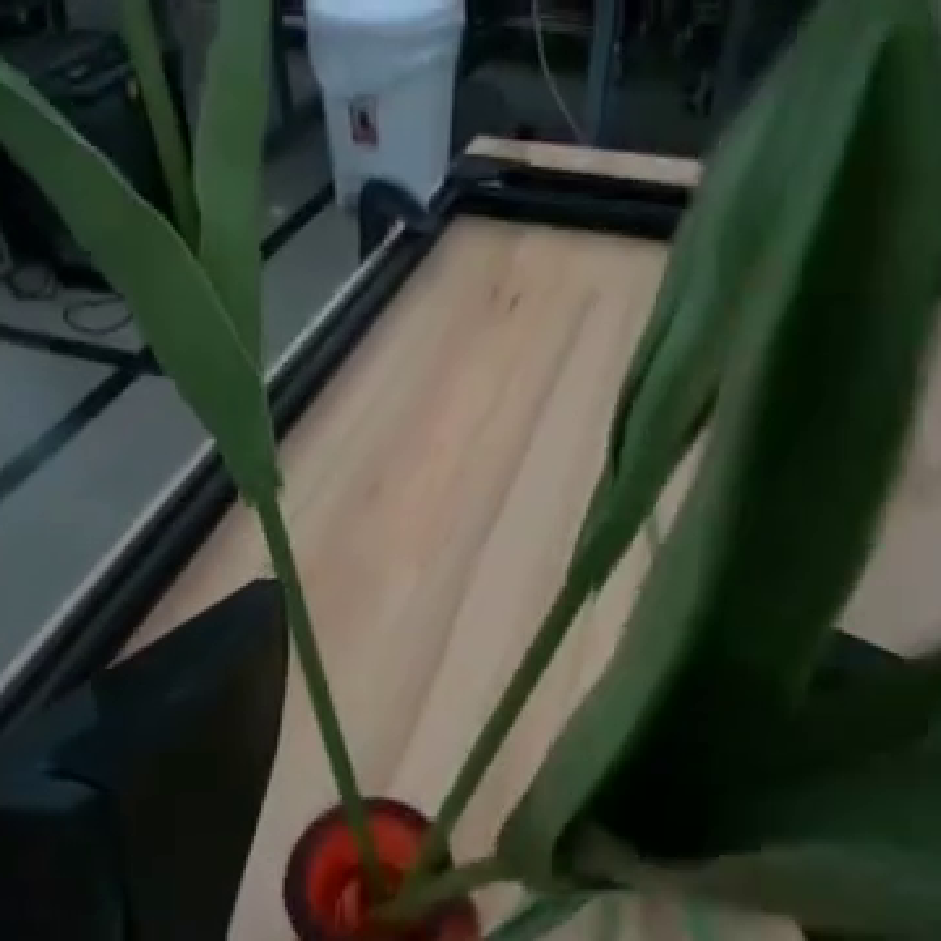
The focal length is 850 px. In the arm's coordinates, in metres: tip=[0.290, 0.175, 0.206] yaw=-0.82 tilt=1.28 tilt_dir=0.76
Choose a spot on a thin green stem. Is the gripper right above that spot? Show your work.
Thin green stem: at (369, 861)
Spot straight below the gripper: below the picture
Offset right in the picture ≈ -0.026 m
Offset up in the picture ≈ 0.020 m
Picture right, in the arm's axes = (cos(yaw), sin(yaw)) = (cos(-0.82), sin(-0.82)) = (0.682, -0.731)
Picture up, in the arm's axes = (-sin(yaw), cos(yaw)) = (0.731, 0.682)
Move = offset right · picture right + offset up · picture up = -0.026 · (0.682, -0.731) + 0.020 · (0.731, 0.682) = (-0.003, 0.033) m
Goal = tip + move = (0.290, 0.175) + (-0.003, 0.033) = (0.287, 0.208) m
Length of the move = √((-0.003)² + 0.033²) = 0.033 m
Lined up (within 0.02 m)? 0.033 ≥ 0.02, so no
